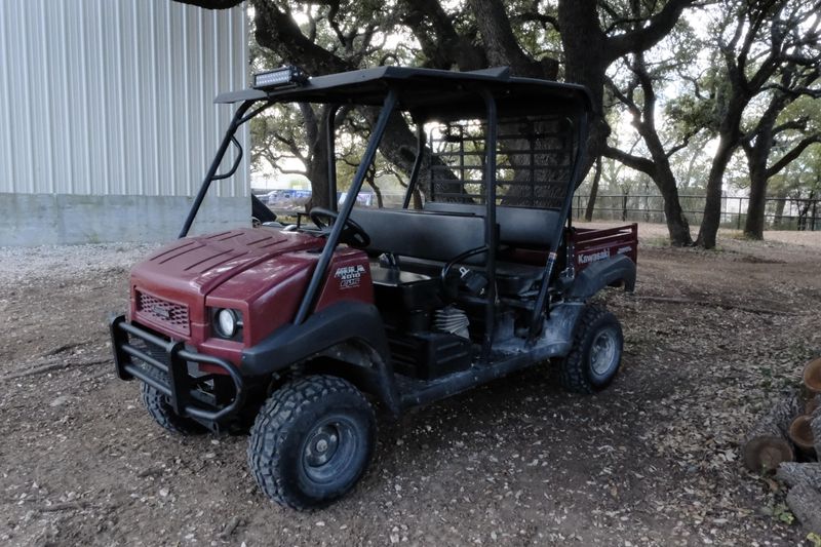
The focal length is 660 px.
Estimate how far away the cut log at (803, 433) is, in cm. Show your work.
Opposite edges: (806, 414), (809, 456)
True size ≈ 21.2 cm
Size in pixels = sqrt((809 - 806)^2 + (456 - 414)^2) = 42 px
Distance = focal length * true size / size in pixels = 660 * 21.2 / 42 = 333.1 cm
